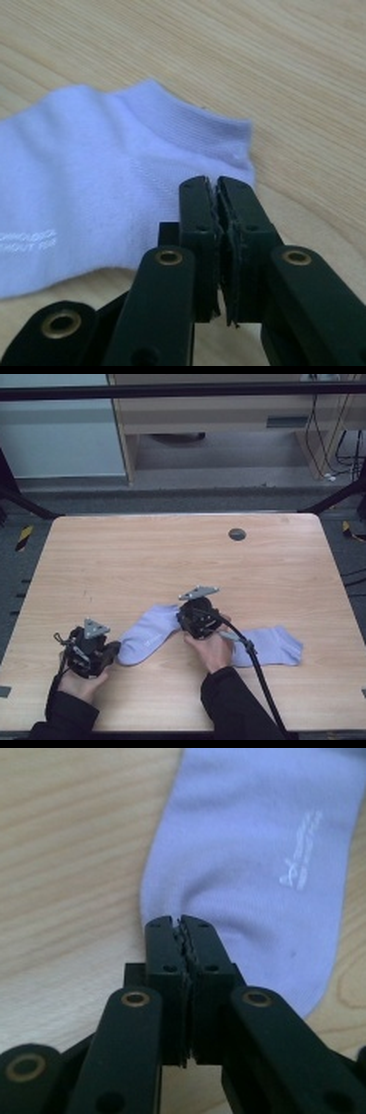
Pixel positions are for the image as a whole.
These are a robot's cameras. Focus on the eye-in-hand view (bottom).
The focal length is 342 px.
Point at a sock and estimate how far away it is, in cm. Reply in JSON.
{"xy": [266, 831], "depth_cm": 13.7}
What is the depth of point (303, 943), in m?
0.11
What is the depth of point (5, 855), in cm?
14.0
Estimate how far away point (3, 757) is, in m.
0.16
